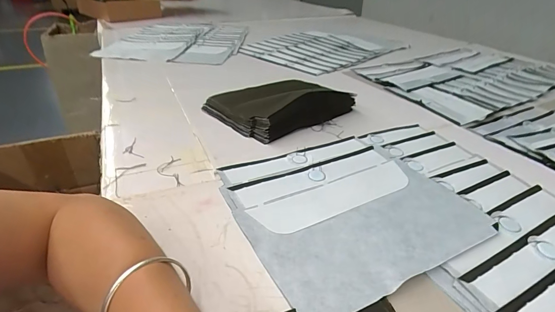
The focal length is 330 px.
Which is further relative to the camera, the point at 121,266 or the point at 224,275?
the point at 224,275

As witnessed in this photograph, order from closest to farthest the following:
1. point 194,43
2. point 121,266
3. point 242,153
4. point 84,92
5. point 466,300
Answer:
1. point 121,266
2. point 466,300
3. point 242,153
4. point 194,43
5. point 84,92

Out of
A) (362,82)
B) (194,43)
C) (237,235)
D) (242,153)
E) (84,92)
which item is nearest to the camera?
(237,235)

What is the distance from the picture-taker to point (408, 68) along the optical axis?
0.916 meters

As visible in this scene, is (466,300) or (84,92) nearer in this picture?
(466,300)

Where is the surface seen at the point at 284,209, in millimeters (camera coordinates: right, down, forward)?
(8, 62, 381)

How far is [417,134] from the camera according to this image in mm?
552

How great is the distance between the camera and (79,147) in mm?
654

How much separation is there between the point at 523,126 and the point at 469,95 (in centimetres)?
14.9

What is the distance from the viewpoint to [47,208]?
0.261m

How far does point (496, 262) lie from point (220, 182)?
0.310m

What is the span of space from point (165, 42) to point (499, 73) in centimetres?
99.2

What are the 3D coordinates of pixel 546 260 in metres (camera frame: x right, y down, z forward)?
(0.265, 0.104, 0.324)

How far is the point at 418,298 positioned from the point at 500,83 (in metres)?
0.752

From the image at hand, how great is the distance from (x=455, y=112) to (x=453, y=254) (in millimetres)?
448

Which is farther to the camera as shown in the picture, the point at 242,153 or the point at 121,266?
the point at 242,153

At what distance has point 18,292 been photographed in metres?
0.367

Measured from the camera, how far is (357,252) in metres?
0.333

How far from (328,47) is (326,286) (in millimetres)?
978

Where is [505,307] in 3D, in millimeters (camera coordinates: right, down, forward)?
(194, 129, 279)

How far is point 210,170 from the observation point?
1.599ft

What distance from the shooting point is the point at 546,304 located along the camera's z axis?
282 millimetres

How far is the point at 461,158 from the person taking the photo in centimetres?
49.1
